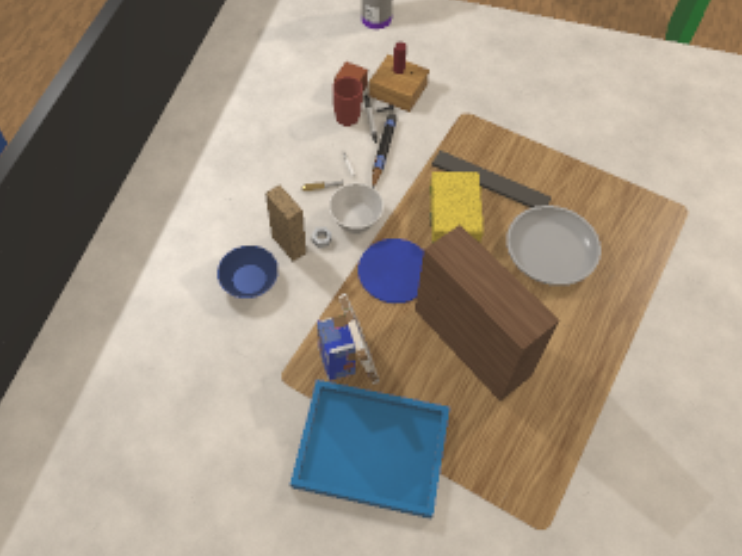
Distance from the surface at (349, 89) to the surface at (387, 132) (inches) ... 3.6
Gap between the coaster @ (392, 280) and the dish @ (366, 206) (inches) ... 0.9
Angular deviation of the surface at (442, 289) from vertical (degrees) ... 0
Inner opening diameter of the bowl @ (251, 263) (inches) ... 3.2
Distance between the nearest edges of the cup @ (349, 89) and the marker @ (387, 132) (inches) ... 1.7
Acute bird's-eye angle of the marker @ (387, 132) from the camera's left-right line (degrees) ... 77
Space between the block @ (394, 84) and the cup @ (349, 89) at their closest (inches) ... 1.3
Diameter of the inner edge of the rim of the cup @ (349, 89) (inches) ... 1.7
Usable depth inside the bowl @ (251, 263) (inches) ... 0.9
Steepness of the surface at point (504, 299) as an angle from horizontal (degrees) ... 0
